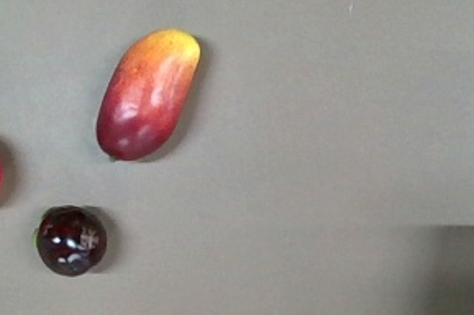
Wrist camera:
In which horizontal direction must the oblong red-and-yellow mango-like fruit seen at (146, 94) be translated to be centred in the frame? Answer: Right.
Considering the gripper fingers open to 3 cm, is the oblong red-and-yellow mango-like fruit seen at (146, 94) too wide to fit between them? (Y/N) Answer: Y.
